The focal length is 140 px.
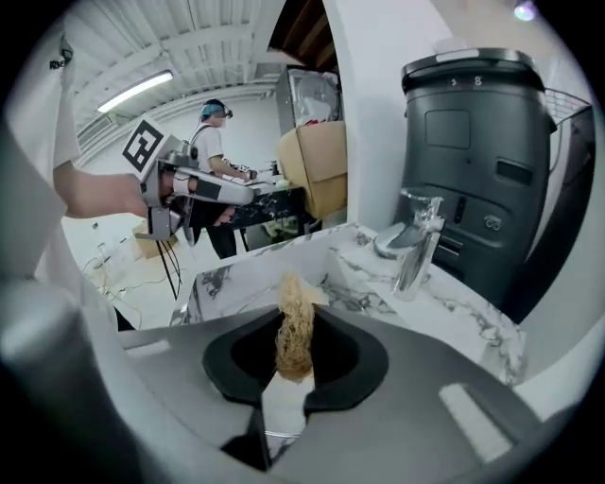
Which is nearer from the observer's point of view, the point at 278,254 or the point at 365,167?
the point at 278,254

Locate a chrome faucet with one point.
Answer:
(416, 242)

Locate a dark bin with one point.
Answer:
(481, 141)

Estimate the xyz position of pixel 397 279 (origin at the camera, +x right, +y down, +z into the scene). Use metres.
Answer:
(0.172, 0.078, 0.223)

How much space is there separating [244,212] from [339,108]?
5.022ft

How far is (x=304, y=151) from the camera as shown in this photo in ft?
1.939

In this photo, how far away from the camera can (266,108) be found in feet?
7.656

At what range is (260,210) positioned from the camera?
0.716m

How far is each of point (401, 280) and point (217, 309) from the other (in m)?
0.410

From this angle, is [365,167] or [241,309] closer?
[241,309]

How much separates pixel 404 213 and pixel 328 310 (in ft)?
2.120

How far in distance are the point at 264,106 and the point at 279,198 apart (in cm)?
303.1

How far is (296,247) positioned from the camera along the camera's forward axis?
330 millimetres

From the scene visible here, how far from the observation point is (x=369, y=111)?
19.22 inches

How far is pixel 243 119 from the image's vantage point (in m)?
2.281

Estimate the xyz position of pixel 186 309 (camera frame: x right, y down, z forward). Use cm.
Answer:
(-18.9, 12.1, 18.1)

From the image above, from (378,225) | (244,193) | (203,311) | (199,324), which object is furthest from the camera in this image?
(378,225)

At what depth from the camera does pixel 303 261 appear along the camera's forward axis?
1.177ft

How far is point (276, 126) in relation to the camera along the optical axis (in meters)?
2.560
